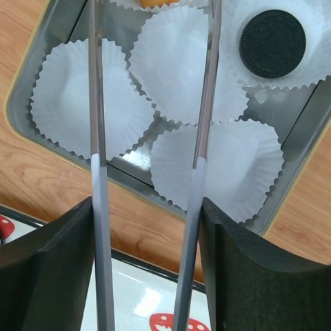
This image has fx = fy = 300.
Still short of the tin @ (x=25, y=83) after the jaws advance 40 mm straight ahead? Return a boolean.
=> True
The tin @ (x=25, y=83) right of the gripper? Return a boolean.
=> False
